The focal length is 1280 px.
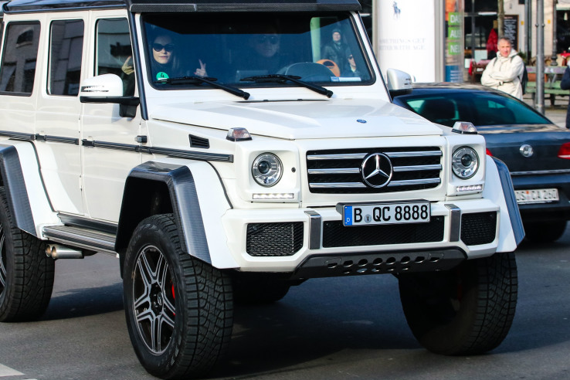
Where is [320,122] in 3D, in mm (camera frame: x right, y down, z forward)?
(186, -351, 6646)

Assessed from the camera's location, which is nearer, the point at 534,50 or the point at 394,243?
the point at 394,243

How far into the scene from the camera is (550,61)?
4115cm

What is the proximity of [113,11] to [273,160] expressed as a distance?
6.19 ft

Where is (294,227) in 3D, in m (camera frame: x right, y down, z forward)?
(0.05, 0.19, 6.36)

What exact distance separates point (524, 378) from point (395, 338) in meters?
1.36

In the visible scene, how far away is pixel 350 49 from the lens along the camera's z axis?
315 inches

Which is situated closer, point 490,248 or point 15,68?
point 490,248

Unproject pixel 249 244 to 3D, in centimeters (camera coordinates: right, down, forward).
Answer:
(-17, 27, 634)

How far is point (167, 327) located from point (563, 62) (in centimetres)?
3449

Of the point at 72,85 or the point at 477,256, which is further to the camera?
the point at 72,85

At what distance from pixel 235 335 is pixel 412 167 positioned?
219cm

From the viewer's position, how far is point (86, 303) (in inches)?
378

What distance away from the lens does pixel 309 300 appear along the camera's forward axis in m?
9.63

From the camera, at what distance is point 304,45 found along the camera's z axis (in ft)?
25.7

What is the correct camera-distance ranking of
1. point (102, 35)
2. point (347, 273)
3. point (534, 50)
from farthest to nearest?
point (534, 50), point (102, 35), point (347, 273)

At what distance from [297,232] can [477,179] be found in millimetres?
1097

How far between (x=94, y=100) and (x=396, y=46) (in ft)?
43.5

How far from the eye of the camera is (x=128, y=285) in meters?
7.07

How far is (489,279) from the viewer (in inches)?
279

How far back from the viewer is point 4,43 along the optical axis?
9.20 m

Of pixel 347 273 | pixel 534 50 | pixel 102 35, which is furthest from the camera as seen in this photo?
pixel 534 50

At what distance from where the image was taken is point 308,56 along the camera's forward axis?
7.82 m
